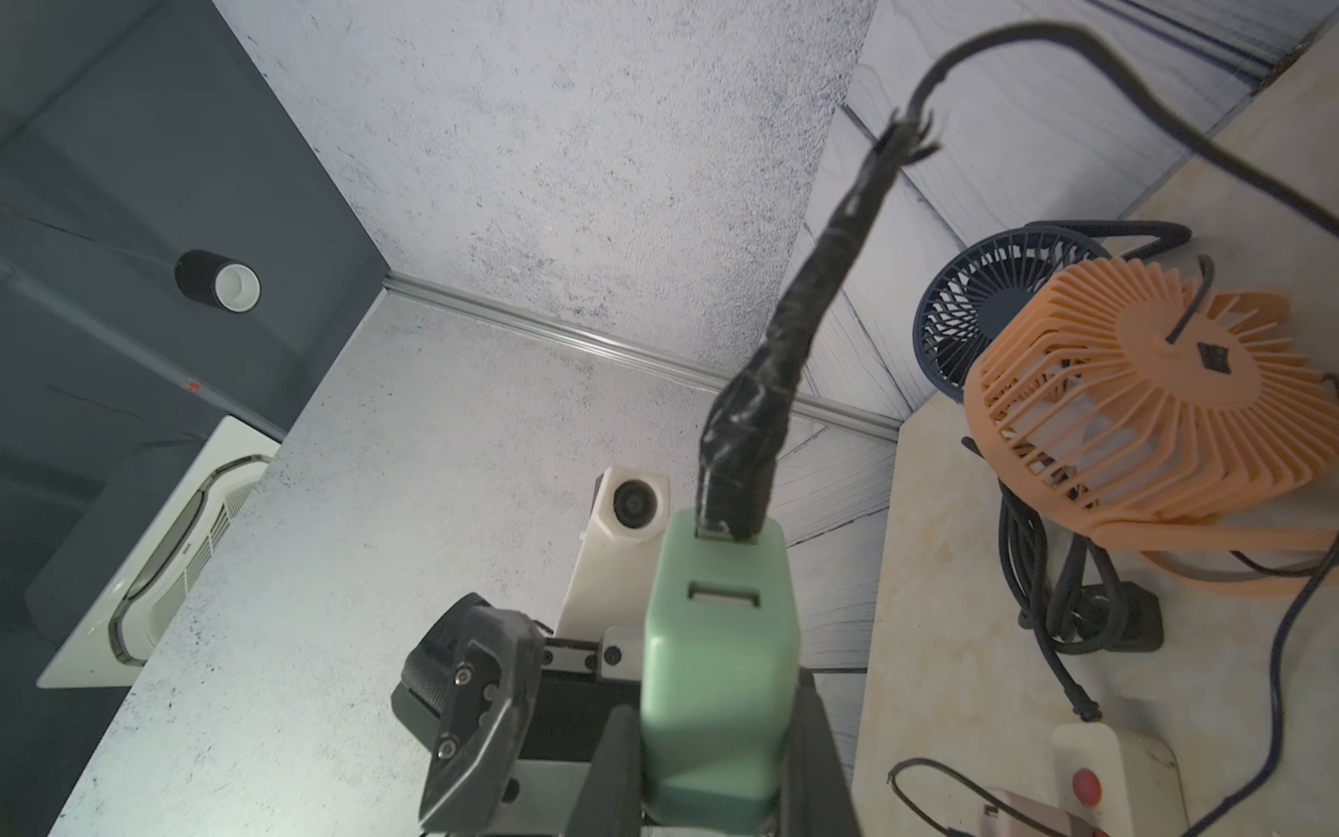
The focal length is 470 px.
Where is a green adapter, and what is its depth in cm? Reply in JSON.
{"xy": [741, 672], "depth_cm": 7.3}
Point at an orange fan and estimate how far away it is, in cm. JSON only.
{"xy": [1141, 434], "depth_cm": 19.4}
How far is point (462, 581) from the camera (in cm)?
66.1
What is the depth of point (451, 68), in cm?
50.3
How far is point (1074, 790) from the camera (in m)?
0.254
